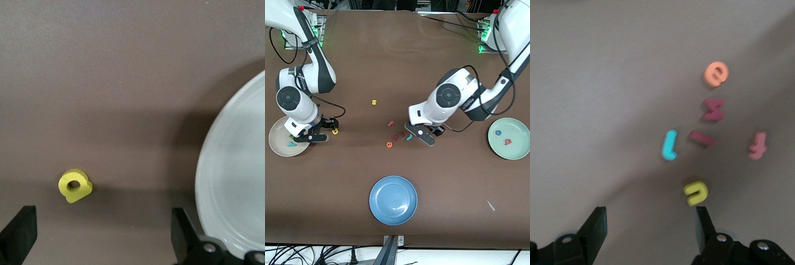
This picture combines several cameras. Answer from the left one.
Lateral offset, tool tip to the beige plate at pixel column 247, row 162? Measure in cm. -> 11.6 centimeters to the right
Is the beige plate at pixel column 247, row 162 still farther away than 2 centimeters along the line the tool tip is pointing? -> yes
